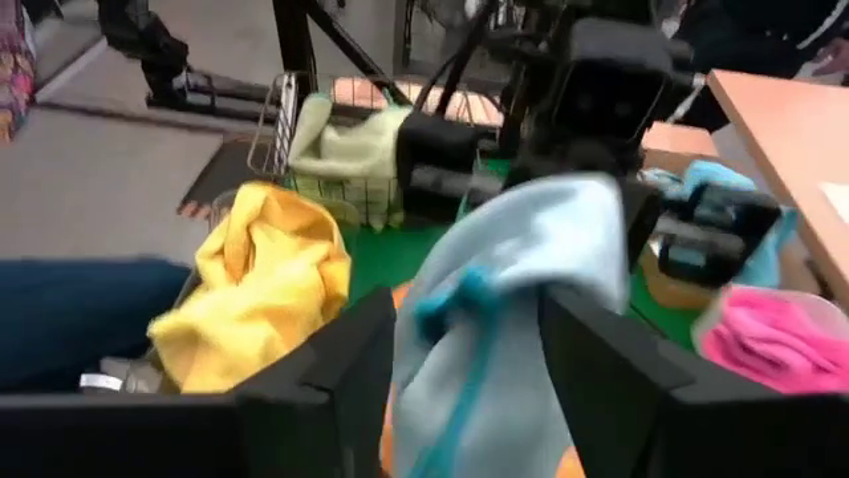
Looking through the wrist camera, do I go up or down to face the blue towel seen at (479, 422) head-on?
Head down to aim at the blue towel seen at (479, 422).
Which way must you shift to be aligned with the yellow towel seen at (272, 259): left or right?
For the yellow towel seen at (272, 259), it's left.
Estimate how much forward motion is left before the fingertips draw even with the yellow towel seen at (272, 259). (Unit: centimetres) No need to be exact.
About 29 cm along the axis.
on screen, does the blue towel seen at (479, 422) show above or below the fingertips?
The blue towel seen at (479, 422) appears below the fingertips in the picture.
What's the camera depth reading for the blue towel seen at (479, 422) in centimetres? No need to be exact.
I'd say 12 cm.
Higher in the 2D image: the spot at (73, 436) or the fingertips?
The fingertips are higher in the 2D image.
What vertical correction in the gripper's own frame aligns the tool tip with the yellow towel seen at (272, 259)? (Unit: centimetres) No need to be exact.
For the arm to point straight at the yellow towel seen at (272, 259), its up/down shift in the gripper's frame is 11 cm down.
